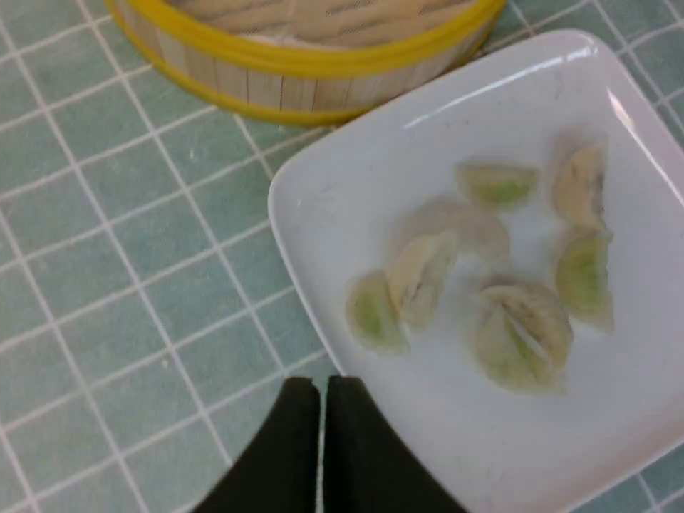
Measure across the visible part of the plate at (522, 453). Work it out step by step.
True size ≈ 23.6 cm
Edge pixels: (401, 97), (649, 461)
Apparent size = √((649 - 401)² + (461 - 97)²) = 440 px
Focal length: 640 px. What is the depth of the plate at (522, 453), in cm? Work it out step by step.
Distance from the camera = focal length · true size / apparent size = 640 · 23.6 / 440 = 34.3 cm
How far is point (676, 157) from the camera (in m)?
0.38
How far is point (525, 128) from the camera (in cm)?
38.5
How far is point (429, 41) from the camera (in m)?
0.32
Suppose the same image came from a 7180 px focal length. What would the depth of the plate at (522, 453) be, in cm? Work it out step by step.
Distance from the camera = focal length · true size / apparent size = 7180 · 23.6 / 440 = 385.1 cm
